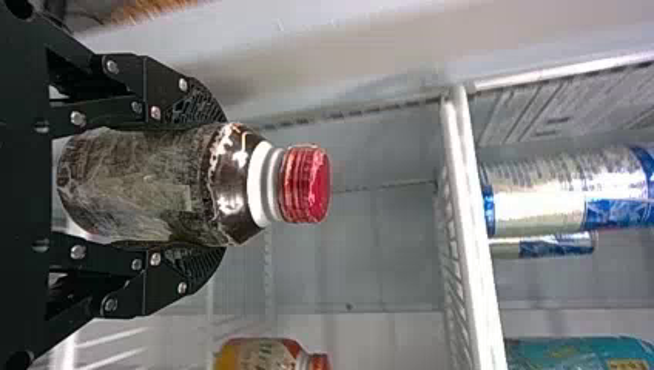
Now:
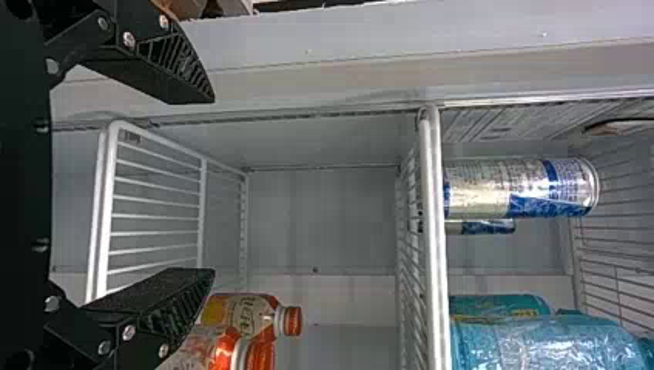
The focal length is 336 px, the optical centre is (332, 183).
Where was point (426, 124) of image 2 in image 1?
[448, 108]
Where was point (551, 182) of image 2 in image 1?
[649, 175]
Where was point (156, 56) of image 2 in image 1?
moved
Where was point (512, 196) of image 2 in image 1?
[589, 199]
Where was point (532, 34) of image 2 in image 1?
out of view
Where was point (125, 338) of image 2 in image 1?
on the gripper
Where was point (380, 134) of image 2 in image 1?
[403, 141]
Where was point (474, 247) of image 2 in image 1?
[540, 274]
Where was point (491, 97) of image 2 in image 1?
[538, 69]
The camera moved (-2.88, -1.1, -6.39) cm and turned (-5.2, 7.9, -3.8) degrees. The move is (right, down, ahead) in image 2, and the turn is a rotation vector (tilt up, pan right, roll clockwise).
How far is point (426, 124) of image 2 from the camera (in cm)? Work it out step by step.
In image 1: (448, 108)
Lens distortion: small
With the camera's turn undone = (448, 108) rotated by (5.2, -7.9, 3.8) degrees = (406, 85)
Shift in y = 85 - 124 = -39 px
Pixels from centre = 85 - 183 = -98 px
Depth = (focal length * move down - pixels from centre * move ahead) / shift = (336 * (-1.1) - (-98) * (-6.39)) / (-39) = (-369.6 - 626.22) / (-39) = -995.82 / (-39) = 25.5 cm
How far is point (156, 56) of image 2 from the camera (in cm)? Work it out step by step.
In image 1: it moved, so can't triangulate
Estimated depth ~ 12.8 cm
